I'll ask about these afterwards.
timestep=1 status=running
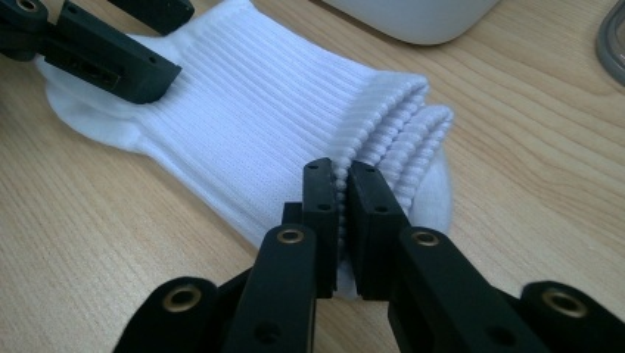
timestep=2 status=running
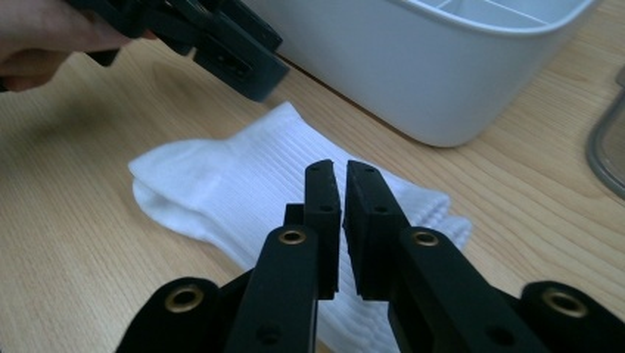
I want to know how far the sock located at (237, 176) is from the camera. 16.7 cm.
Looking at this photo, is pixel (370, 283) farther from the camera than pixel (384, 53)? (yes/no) No.
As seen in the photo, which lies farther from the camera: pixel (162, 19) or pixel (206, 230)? Pixel (206, 230).
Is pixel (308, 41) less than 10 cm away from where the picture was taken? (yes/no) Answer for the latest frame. No.
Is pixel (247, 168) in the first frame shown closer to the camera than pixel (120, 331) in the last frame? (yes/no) Yes.
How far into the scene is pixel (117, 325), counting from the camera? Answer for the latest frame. 13.7 cm.
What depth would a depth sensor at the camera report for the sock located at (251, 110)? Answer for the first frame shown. 13.4 cm.
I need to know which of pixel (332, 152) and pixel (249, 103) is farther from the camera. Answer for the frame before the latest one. Pixel (249, 103).
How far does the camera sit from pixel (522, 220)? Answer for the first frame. 12.2 cm.
